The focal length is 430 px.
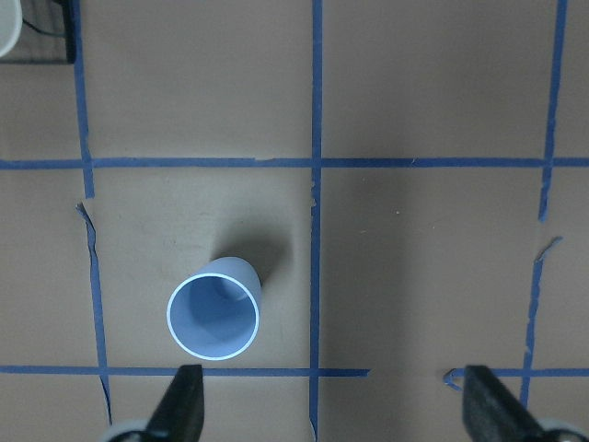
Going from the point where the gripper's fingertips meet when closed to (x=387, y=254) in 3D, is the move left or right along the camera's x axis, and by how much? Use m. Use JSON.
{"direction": "right", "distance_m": 0.086}

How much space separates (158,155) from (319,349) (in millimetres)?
277

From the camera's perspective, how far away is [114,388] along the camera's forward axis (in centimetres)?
49.5

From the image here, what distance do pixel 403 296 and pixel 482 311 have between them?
3.55 inches

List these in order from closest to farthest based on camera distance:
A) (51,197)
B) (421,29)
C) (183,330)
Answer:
(183,330) → (421,29) → (51,197)

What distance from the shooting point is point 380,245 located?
1.516 feet

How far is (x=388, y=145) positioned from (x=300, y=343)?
23.8 centimetres

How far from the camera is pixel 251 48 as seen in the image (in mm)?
428

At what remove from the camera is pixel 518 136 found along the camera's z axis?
1.444 ft

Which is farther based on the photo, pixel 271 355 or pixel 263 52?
pixel 271 355

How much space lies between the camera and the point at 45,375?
493 mm

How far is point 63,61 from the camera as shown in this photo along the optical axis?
1.405 feet

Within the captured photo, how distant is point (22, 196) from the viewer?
0.456 meters

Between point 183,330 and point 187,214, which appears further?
point 187,214

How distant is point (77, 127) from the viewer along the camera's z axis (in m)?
0.443

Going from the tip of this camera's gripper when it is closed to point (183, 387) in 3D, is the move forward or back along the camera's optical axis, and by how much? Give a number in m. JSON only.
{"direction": "back", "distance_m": 0.032}

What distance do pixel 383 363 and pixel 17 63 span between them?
502 mm

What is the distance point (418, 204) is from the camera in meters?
0.454

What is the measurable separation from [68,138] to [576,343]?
597 mm

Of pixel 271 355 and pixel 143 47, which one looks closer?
pixel 143 47

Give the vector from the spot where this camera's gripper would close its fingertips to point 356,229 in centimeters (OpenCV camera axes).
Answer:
(5.2, -5.0, 29.9)

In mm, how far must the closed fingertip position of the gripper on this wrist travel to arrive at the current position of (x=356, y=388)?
362

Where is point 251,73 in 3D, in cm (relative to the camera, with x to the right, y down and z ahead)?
(-4.6, -15.1, 43.2)

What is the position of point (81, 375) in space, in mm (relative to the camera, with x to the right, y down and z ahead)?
(-249, 176, 492)

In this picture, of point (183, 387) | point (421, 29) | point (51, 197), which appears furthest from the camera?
point (51, 197)

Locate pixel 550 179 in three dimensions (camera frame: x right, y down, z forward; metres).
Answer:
(0.266, -0.046, 0.447)

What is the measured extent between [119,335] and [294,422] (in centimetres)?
22.6
